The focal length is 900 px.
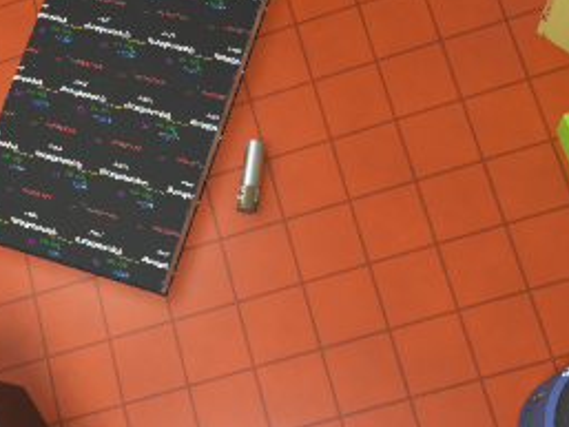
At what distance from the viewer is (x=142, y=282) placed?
1.991 ft

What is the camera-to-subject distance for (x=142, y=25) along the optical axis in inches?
26.03

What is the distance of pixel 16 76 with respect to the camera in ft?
2.17

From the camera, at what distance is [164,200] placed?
24.46 inches

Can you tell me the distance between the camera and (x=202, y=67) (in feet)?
2.12

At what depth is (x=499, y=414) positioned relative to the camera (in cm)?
57.3

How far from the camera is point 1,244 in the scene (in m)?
0.65
